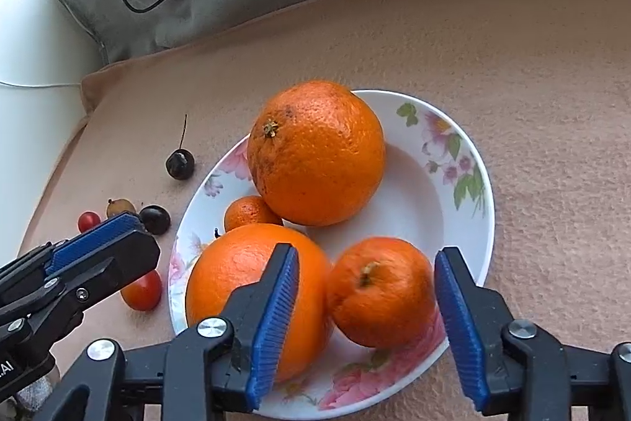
For the small red cherry tomato at (141, 294) to reach the large orange at (316, 140), which vertical direction in the image does it need to move?
(1) down
(2) up
(2)
From the camera's view, to reach the small red cherry tomato at (141, 294), which way must the floral plate at (434, 199) travel horizontally?
(1) right
(2) left
(2)
What horizontal direction, left or right, takes the large orange at (316, 140) to the small red cherry tomato at (141, 294) in this picture?
(1) left
(2) right
(1)
Relative to the floral plate at (434, 199), is the small red cherry tomato at (141, 294) up or down in the image?
(1) down
(2) up
(1)
Fingers open to 10 cm. Is the large orange at (316, 140) too wide for them?
(1) Yes
(2) No
(2)
